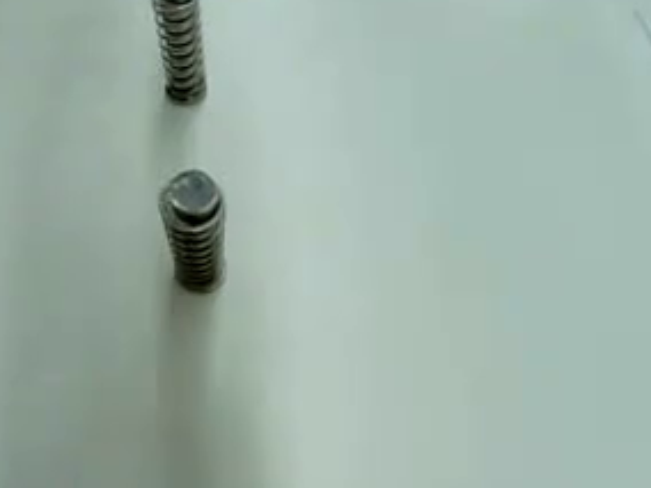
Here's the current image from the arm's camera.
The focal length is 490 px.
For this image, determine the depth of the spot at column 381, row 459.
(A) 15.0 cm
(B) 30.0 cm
(A) 15.0 cm
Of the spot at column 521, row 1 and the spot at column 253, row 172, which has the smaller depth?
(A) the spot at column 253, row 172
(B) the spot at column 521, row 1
(A) the spot at column 253, row 172
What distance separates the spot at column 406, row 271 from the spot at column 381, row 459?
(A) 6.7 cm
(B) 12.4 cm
(A) 6.7 cm
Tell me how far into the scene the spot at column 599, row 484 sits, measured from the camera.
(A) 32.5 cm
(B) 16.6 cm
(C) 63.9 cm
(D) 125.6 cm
(B) 16.6 cm
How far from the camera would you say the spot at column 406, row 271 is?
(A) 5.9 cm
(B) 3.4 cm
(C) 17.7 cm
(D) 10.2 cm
(C) 17.7 cm
